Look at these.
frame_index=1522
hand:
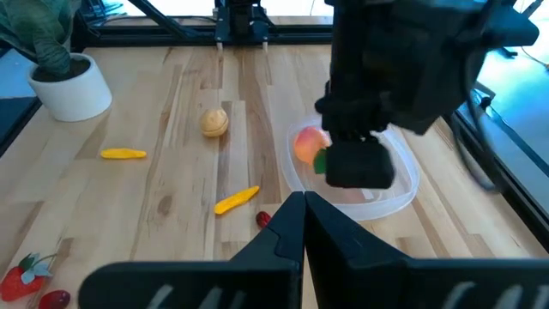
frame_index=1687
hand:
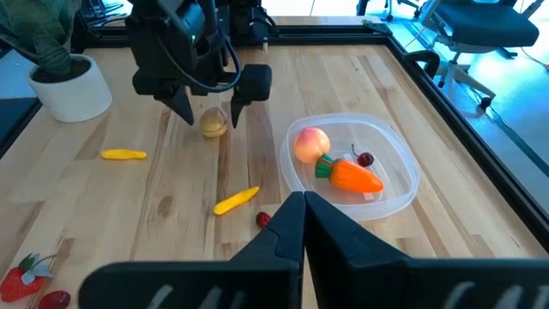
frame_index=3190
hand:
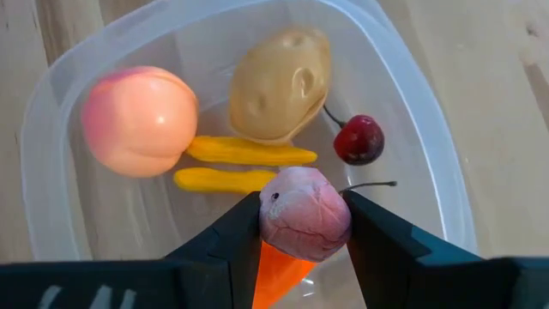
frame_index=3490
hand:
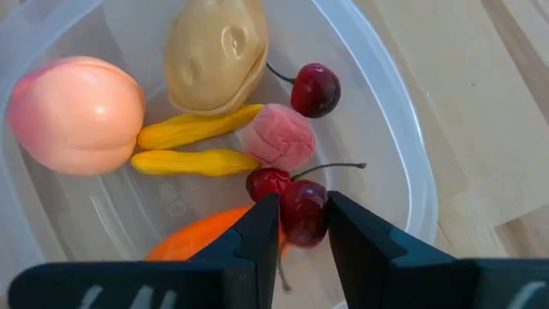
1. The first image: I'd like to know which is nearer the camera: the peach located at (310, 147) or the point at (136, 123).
peach located at (310, 147)
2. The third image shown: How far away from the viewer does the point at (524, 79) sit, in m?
0.136
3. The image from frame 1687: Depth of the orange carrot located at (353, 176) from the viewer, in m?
0.366
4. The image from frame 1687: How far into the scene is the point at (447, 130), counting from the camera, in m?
0.489
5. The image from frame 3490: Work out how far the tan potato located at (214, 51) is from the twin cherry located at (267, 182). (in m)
0.058
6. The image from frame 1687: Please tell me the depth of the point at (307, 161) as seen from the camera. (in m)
0.409
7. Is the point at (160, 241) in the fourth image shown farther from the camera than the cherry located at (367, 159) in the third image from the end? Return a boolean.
False
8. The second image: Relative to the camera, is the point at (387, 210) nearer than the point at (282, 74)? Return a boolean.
True
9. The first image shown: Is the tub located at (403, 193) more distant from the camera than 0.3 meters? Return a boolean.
True
